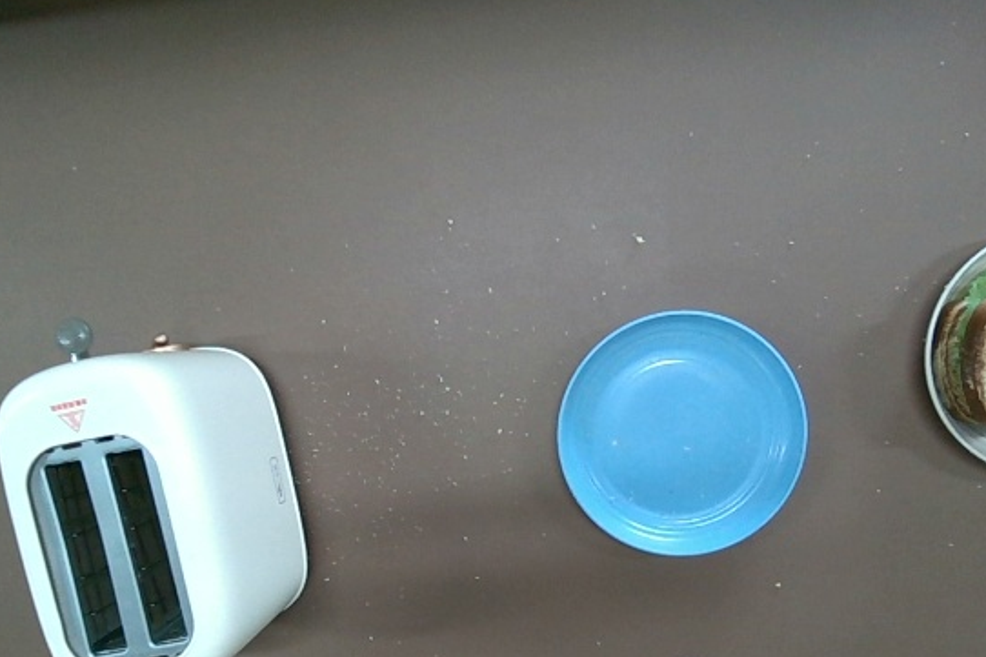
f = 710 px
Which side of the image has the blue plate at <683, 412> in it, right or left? Right
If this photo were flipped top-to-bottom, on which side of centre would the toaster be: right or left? Left
